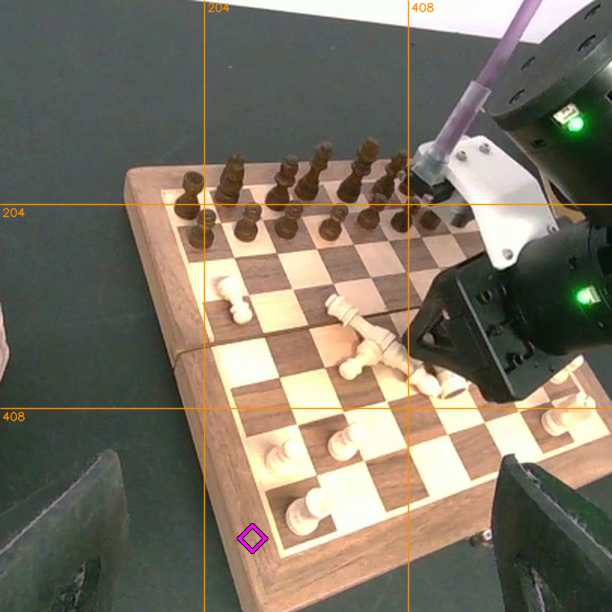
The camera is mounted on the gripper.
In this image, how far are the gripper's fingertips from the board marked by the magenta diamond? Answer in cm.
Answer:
21.4cm.
